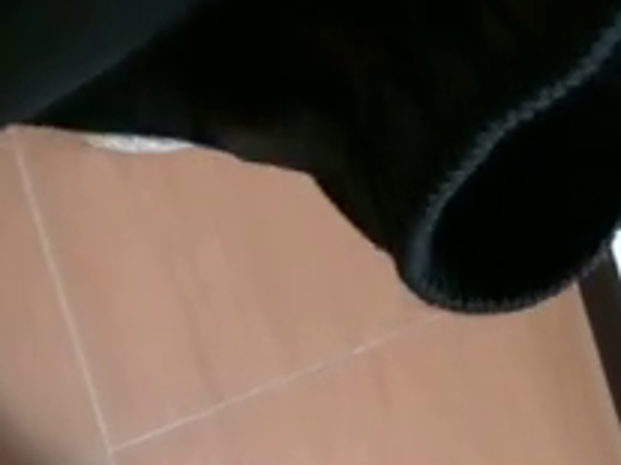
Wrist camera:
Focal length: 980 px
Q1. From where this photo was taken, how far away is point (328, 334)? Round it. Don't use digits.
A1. One hundred forty centimetres

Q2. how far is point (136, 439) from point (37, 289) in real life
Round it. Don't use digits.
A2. Twenty-three centimetres

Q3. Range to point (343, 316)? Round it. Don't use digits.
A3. One hundred forty-two centimetres

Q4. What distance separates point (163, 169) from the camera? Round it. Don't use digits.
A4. One hundred thirty centimetres

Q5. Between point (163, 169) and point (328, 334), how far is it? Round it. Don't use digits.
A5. Thirty-three centimetres

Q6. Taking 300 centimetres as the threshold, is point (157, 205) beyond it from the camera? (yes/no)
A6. No

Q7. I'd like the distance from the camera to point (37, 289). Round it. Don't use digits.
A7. One hundred nineteen centimetres

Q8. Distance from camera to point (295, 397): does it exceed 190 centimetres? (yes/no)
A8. No

